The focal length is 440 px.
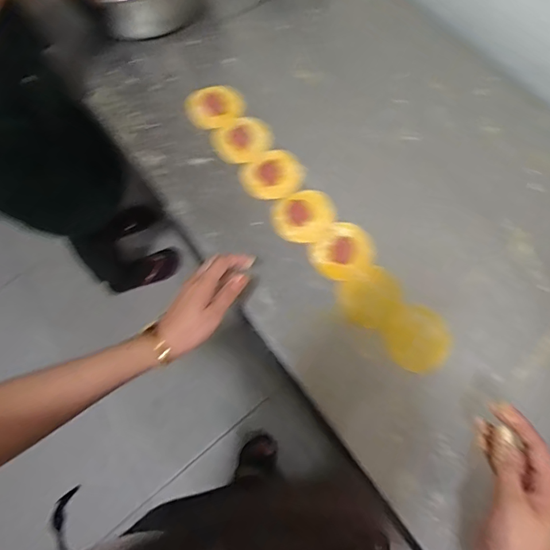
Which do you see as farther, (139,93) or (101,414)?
(101,414)

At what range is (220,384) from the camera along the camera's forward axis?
1317 millimetres

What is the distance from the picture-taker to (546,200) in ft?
2.178

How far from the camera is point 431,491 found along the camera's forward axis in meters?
0.531

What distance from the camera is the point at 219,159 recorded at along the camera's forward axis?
0.654m

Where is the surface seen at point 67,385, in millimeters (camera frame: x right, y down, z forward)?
(-184, 95, 423)

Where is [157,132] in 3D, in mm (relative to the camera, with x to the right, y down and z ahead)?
(-183, -225, 670)

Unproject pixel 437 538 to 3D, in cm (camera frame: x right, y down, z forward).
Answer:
(17.8, 27.9, 51.4)

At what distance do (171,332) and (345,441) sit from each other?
249 millimetres

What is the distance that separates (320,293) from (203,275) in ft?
0.577

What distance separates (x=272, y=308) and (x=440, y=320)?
221 mm

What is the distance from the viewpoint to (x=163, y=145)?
66.1 centimetres

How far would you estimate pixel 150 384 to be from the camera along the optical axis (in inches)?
50.84

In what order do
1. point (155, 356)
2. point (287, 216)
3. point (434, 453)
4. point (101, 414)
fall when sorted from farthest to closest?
1. point (101, 414)
2. point (287, 216)
3. point (434, 453)
4. point (155, 356)

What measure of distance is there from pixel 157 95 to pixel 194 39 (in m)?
0.130

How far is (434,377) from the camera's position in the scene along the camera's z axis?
562mm

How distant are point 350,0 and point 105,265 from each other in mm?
1089

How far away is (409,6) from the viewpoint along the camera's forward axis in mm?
744

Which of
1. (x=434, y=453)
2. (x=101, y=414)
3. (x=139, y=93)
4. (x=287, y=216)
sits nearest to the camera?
(x=434, y=453)

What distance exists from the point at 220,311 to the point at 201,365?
0.861 meters

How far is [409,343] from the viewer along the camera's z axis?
22.83 inches

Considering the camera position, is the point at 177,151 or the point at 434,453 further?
the point at 177,151

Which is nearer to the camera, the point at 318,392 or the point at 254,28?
the point at 318,392
